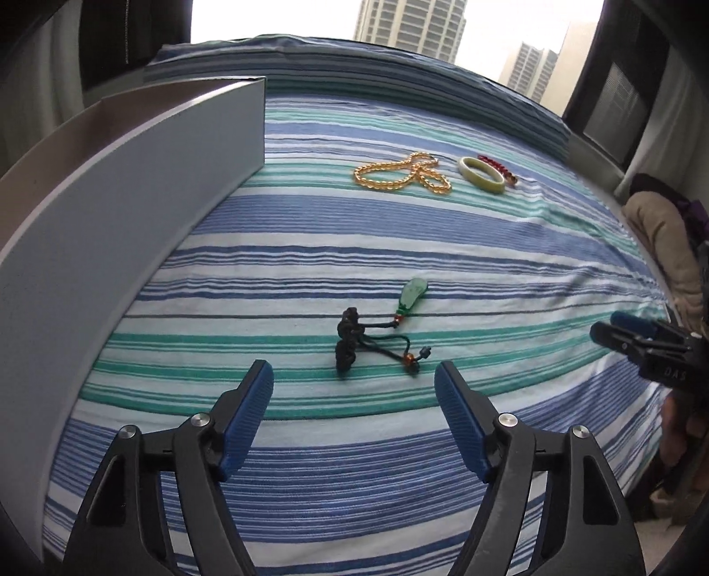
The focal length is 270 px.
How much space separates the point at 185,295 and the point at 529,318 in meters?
0.259

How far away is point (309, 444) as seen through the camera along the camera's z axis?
119 mm

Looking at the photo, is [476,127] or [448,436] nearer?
[448,436]

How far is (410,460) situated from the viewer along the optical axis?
0.120 m

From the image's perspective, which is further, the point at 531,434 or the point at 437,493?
the point at 437,493

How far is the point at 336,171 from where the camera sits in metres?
0.265

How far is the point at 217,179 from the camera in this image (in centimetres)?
19.2

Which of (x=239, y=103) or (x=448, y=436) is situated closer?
(x=448, y=436)

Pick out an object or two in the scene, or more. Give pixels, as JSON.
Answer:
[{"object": "pale green jade bangle", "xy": [482, 175]}, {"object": "beige cushion", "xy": [665, 239]}, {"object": "amber bead necklace", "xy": [401, 175]}, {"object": "grey box wall", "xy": [111, 212]}, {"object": "black knotted cord", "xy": [347, 326]}]

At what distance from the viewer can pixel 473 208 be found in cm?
27.1

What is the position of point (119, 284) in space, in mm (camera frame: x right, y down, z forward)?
(-147, -5, 126)

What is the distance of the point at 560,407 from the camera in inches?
5.75

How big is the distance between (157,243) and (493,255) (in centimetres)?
27.6

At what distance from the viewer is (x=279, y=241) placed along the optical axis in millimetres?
194

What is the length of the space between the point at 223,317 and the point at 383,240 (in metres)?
0.132

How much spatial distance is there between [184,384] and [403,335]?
0.432 feet

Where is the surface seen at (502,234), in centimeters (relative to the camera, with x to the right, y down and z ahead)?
(15.7, -6.2, 25.2)

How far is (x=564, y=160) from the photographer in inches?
23.64
